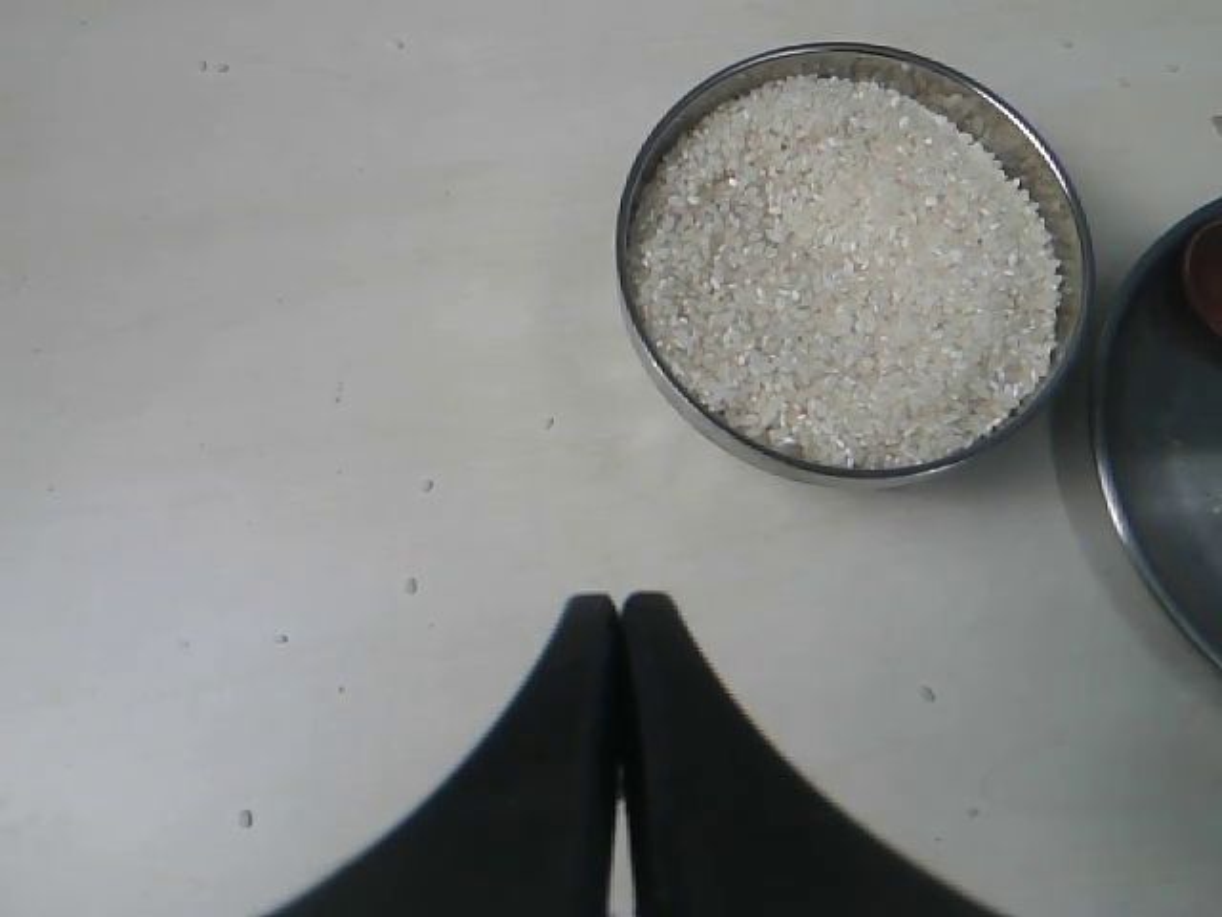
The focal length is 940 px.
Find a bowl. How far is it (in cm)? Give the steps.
Location: (940, 86)
Opposite edges: (617, 247), (1093, 281)
Size in the image = sqrt((1093 - 617)^2 + (281 - 247)^2) = 477 px
Real size ≈ 13.7 cm
Distance = focal length * real size / size in the image = 940 * 13.7 / 477 = 27.0 cm
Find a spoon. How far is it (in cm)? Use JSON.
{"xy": [1203, 256], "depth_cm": 33.2}
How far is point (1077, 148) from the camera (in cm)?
36.0
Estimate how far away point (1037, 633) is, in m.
0.31
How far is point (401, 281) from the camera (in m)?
0.34
